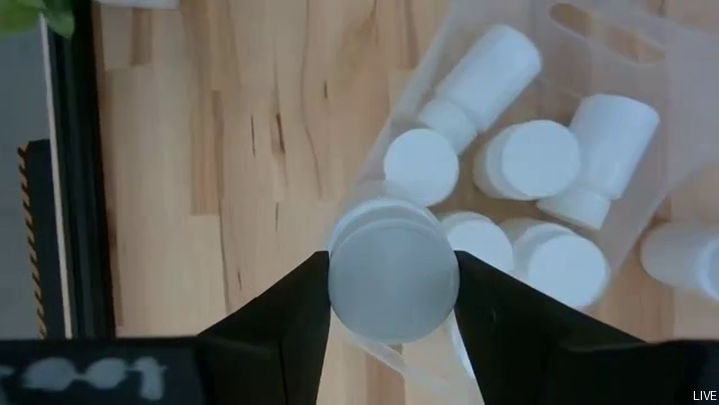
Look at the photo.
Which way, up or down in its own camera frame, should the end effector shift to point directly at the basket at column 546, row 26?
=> Up
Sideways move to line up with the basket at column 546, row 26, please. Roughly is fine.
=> Right: 110 millimeters
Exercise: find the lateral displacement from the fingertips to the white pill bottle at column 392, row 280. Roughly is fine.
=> Left: 2 millimeters
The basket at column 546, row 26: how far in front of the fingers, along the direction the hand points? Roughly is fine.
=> 165 millimeters
